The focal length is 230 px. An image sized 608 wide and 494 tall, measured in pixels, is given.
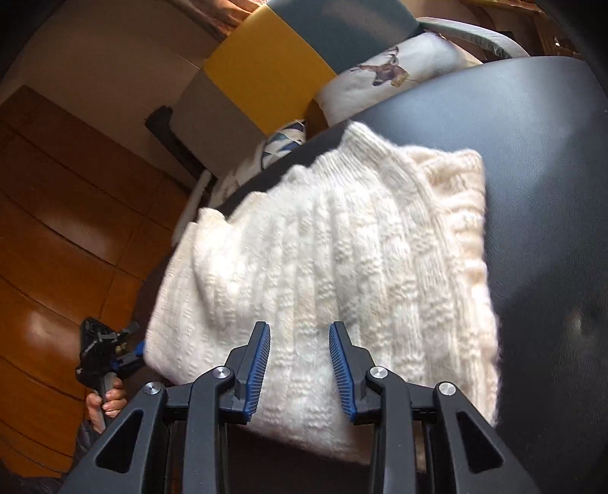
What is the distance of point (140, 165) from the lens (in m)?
1.196

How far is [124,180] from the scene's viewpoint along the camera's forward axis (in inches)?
43.01

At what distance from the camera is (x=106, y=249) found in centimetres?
95.4

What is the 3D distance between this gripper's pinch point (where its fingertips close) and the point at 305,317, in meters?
0.010

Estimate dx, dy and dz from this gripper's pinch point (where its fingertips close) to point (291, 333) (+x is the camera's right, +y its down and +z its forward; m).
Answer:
(-0.006, 0.006, 0.008)

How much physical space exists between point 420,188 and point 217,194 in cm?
88.7

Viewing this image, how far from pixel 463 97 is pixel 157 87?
1420mm

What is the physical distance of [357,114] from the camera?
30.0cm

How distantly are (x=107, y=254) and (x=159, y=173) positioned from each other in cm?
68.2

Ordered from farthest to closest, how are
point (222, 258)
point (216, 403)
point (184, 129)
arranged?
point (184, 129)
point (222, 258)
point (216, 403)

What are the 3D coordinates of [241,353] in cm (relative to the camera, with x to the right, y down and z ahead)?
(-2.4, 3.7, 9.0)

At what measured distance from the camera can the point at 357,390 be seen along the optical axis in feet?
0.227

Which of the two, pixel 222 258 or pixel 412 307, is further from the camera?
pixel 222 258

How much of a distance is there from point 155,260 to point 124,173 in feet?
2.067

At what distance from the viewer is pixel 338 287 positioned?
0.133m

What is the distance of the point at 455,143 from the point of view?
163 mm

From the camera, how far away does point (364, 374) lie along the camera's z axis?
7.6 centimetres

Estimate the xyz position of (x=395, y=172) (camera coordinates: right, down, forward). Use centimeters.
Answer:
(6.8, -6.4, 14.6)

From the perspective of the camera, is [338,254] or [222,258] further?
[222,258]

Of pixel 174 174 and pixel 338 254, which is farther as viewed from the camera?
pixel 174 174

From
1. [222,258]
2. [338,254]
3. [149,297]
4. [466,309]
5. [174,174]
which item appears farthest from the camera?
[174,174]

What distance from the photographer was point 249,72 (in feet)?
2.148

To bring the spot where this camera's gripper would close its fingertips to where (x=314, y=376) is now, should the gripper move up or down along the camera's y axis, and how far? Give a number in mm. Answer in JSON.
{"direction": "down", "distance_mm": 25}

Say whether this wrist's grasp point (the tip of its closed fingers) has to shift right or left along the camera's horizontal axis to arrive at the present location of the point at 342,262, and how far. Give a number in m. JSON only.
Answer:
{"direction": "right", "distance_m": 0.024}

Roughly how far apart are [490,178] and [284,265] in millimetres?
179

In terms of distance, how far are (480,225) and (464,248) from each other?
22mm

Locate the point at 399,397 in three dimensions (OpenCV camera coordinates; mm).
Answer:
(32, 43, 60)
